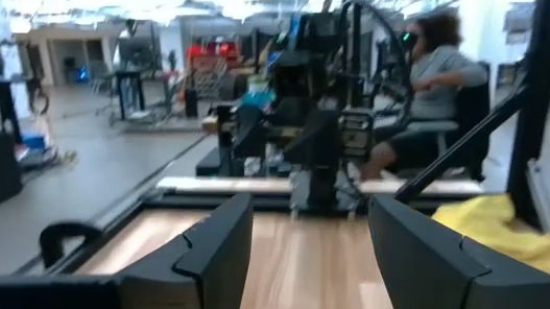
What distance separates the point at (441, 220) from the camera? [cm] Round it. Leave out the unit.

57

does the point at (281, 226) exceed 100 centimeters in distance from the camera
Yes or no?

no

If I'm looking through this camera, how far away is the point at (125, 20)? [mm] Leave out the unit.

5279

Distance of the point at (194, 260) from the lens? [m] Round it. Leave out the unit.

0.06

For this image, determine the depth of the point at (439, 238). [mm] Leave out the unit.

73

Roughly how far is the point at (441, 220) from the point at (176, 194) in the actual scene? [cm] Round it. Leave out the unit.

54

